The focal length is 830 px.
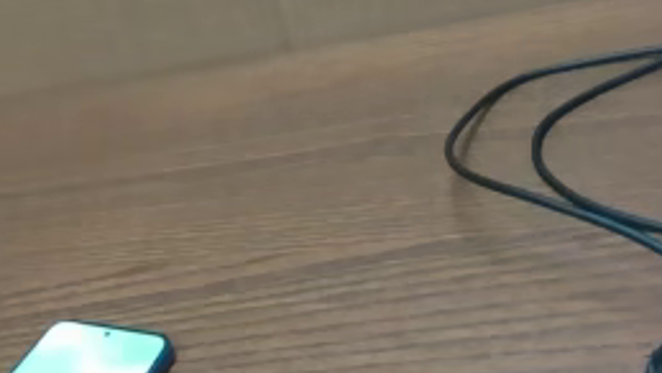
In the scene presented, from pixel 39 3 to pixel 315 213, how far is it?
352mm

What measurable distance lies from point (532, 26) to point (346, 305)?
286 mm

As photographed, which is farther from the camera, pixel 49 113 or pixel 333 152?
pixel 49 113

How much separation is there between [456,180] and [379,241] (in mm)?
60

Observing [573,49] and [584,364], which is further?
[573,49]

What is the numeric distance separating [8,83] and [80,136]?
144 millimetres

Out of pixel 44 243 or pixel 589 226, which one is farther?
pixel 44 243

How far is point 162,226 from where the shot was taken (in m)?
0.485

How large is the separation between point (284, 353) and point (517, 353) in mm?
98

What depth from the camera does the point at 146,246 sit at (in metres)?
0.473

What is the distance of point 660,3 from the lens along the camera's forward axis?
1.856 ft

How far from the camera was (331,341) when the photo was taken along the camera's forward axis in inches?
14.91

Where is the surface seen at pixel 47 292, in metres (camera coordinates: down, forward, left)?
(0.059, 0.457, 0.158)

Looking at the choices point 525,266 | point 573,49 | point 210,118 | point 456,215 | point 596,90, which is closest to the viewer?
point 525,266

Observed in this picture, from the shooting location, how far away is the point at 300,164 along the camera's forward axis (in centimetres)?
50.6

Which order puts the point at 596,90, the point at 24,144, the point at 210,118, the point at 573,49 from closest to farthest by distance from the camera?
the point at 596,90 < the point at 573,49 < the point at 210,118 < the point at 24,144

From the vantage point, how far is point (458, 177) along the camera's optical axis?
45.8 cm

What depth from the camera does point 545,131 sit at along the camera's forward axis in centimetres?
47.2

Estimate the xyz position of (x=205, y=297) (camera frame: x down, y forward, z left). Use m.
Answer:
(0.055, 0.421, 0.064)

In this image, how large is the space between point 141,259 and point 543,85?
26.0 cm

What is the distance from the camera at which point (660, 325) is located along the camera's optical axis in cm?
34.5

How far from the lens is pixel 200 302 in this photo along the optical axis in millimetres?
421

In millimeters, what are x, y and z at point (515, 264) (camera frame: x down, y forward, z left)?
(34, 392, -81)
